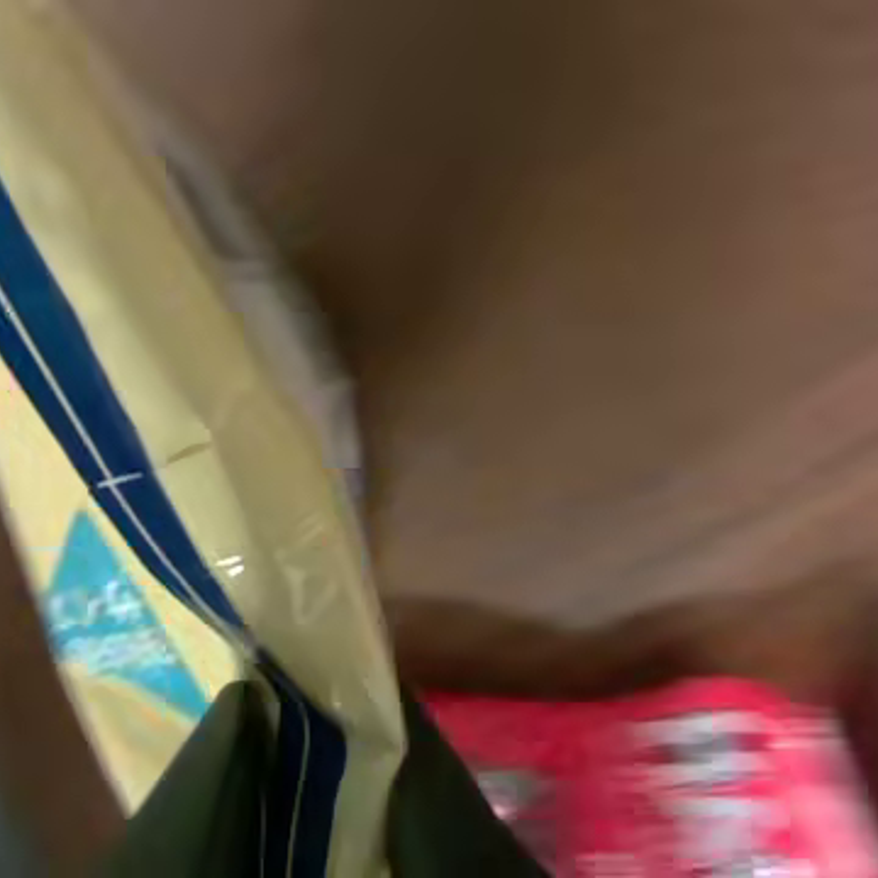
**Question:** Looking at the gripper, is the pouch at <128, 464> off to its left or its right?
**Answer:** Left

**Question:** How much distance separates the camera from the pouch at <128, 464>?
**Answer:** 74 mm

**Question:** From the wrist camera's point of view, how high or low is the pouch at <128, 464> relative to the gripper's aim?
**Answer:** 38 mm up

